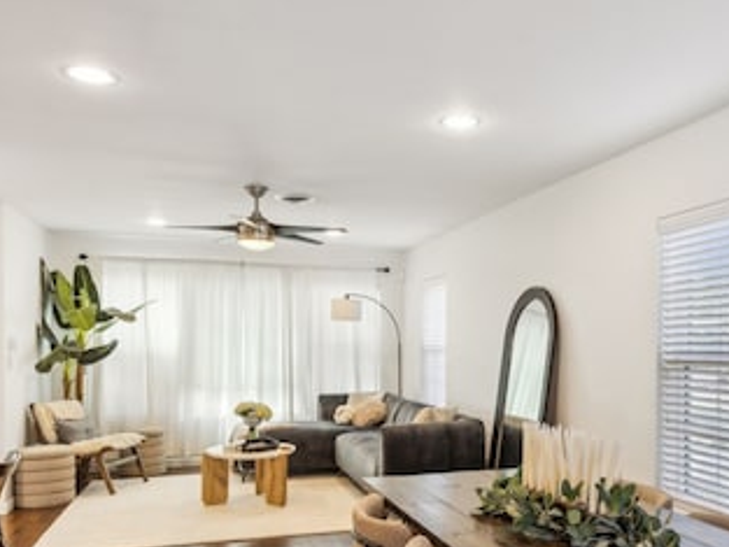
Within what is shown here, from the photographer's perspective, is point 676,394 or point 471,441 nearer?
point 676,394

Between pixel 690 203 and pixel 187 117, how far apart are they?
255 cm

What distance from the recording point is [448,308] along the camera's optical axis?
671 cm

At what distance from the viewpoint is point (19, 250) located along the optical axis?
20.5 feet

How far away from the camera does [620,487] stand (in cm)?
192

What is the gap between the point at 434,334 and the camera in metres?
7.28

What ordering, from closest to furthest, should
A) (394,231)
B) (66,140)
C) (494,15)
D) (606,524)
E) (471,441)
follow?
(606,524)
(494,15)
(66,140)
(471,441)
(394,231)

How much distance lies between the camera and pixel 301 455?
669cm

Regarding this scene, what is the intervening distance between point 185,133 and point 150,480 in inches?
161

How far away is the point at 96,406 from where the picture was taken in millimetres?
7463

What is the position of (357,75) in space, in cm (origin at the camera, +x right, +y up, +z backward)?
(-1, 82, -294)

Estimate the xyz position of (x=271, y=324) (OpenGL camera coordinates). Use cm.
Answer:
(-104, -63, -793)

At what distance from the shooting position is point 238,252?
313 inches

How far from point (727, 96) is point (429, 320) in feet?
15.7

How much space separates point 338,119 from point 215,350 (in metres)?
4.83

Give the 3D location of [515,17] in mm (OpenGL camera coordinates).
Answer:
(534, 870, -2356)

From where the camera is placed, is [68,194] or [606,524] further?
[68,194]

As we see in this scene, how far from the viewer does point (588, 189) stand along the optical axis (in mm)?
4181

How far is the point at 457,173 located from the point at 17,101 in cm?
247

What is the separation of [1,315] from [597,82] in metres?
4.97

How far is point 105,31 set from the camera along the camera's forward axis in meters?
2.65

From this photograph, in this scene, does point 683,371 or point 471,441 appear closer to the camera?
point 683,371

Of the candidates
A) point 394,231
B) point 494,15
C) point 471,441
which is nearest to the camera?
point 494,15
